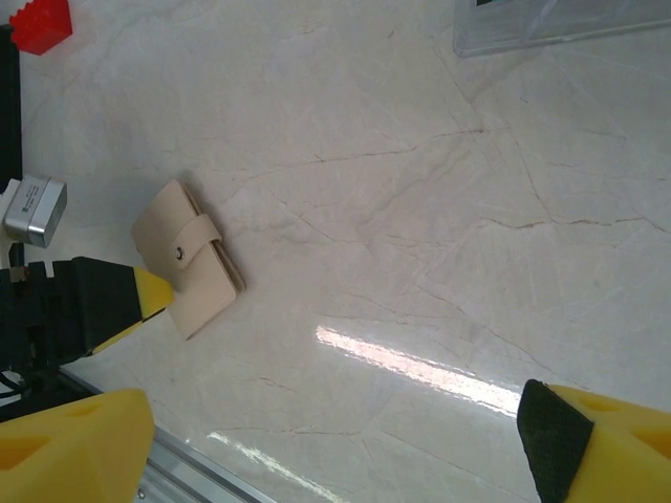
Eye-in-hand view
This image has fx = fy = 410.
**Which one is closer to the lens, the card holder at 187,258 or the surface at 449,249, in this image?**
surface at 449,249

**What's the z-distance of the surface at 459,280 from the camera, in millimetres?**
224

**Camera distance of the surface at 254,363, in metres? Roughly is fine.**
0.31

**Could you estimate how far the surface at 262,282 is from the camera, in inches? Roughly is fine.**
12

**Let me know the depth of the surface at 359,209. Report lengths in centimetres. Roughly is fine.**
25

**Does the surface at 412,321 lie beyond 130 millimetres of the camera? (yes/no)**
yes

